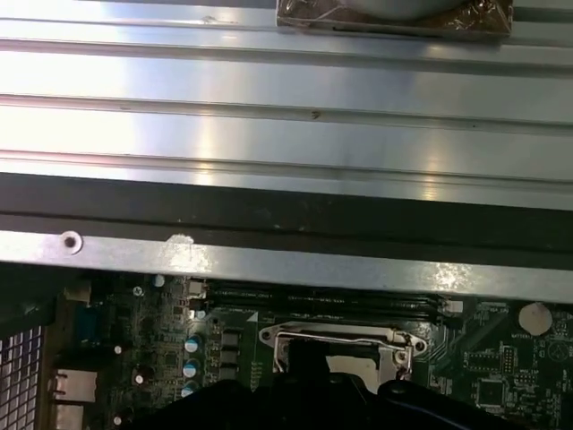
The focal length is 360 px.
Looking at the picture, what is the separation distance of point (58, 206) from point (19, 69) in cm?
24.1

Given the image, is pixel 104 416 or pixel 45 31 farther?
pixel 45 31

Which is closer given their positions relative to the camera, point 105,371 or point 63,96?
point 105,371

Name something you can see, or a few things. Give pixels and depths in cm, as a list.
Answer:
- table (287, 89): 24.9 cm

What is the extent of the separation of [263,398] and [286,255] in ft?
0.195

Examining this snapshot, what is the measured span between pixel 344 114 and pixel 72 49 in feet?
0.642

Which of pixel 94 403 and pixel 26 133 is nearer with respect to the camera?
pixel 94 403

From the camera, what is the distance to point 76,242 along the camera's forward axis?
0.240 feet

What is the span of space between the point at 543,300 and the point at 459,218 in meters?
0.025

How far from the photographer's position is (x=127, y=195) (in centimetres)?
7.3

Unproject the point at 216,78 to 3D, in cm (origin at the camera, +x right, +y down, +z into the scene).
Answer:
(-4.8, -9.9, 24.8)

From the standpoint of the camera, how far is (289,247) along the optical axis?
0.072 meters

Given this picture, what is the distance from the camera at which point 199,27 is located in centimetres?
25.0

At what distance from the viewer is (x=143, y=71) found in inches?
9.73

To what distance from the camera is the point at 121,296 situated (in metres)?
0.225

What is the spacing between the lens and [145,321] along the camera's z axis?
22.4cm

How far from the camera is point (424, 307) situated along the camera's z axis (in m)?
0.217

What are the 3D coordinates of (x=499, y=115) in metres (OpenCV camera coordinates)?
(0.150, -0.073, 0.245)
